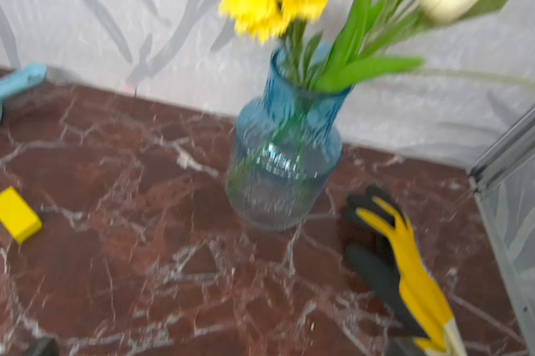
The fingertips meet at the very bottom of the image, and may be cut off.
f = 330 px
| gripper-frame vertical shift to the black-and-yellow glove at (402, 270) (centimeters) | down: 17 |
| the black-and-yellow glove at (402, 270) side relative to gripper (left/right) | right |
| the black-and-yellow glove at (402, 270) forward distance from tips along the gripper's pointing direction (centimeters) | 21 |
